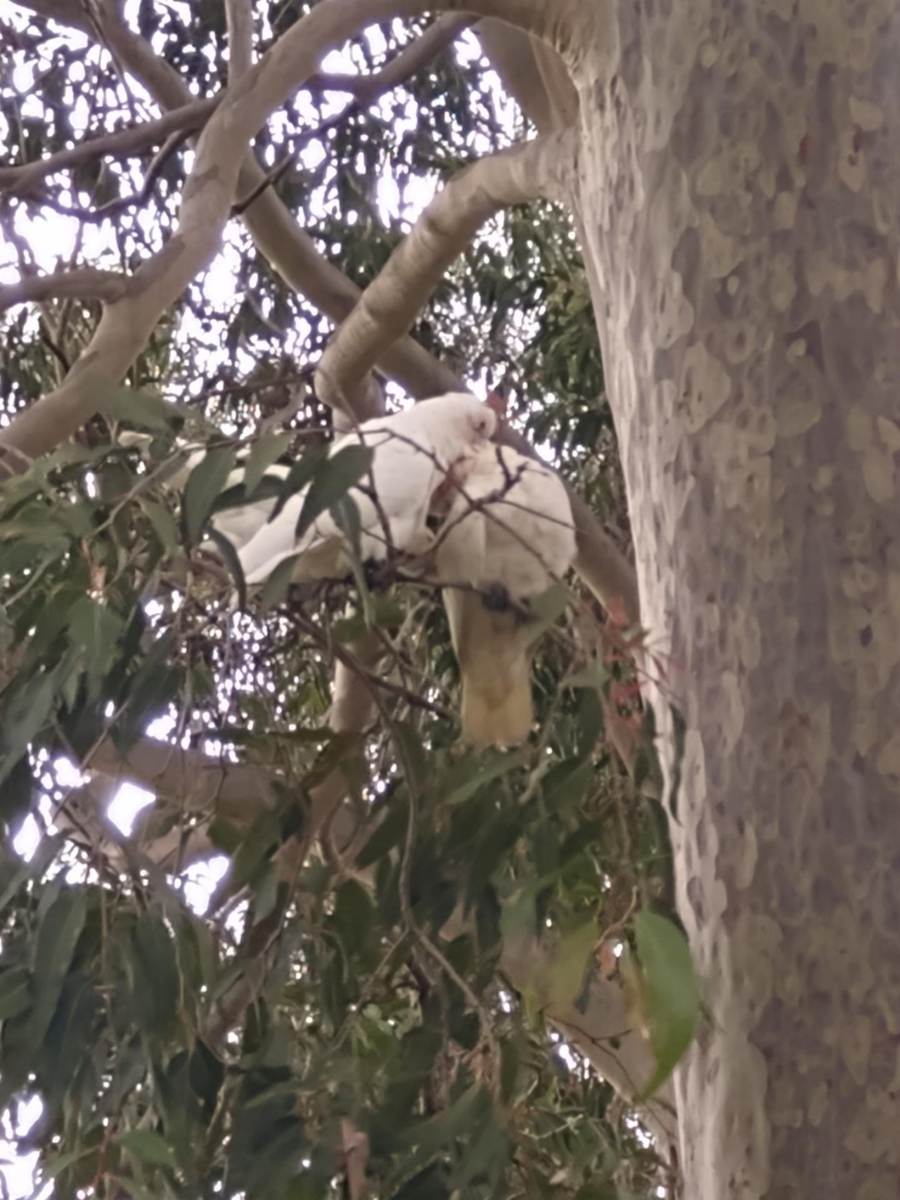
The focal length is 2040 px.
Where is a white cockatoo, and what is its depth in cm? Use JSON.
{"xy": [499, 582], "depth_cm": 176.8}
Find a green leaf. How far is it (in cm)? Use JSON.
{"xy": [666, 994], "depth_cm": 143.5}
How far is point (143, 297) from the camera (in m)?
2.220
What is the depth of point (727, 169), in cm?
185.6
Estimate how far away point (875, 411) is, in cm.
178.3
